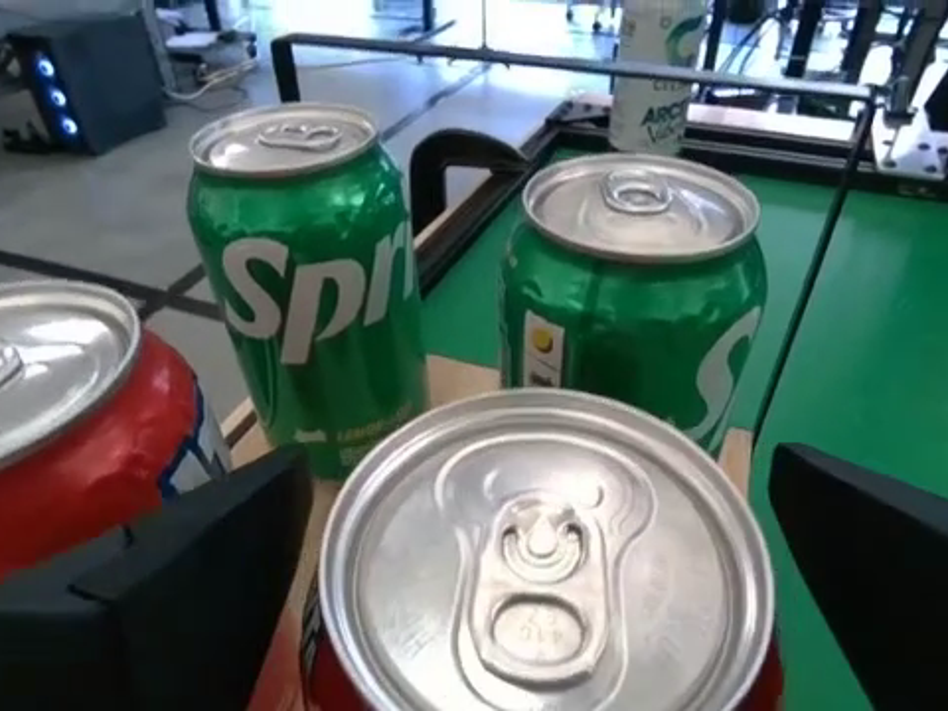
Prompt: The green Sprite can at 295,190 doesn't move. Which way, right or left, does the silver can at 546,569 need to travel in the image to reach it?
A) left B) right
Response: A

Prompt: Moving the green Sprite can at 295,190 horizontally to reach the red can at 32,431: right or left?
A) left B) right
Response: A

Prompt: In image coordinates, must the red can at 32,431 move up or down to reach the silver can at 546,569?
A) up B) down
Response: B

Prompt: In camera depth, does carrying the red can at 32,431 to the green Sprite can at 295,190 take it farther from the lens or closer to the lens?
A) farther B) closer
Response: A

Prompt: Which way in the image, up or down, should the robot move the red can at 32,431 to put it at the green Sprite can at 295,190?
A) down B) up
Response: B

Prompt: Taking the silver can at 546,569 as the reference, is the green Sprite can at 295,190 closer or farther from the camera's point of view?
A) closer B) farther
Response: B

